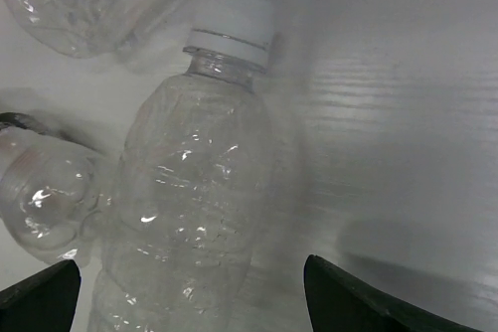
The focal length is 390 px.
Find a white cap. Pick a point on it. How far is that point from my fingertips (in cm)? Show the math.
Where the fingertips would meet: at (190, 267), depth: about 14.9 cm
White cap: at (235, 27), depth: about 13.4 cm
Forward = object depth - fingertip depth = 13.4 - 14.9 = -1.5 cm
Right of the fingertips: about 1.6 cm
Down from the fingertips: about -8.4 cm
Total distance = sqrt(forward^2 + right^2 + down^2) = sqrt((-1.5)^2 + 1.6^2 + (-8.4)^2) = 8.7 cm
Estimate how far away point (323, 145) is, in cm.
16.5
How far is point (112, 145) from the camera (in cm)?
22.5
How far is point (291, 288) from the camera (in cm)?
18.0
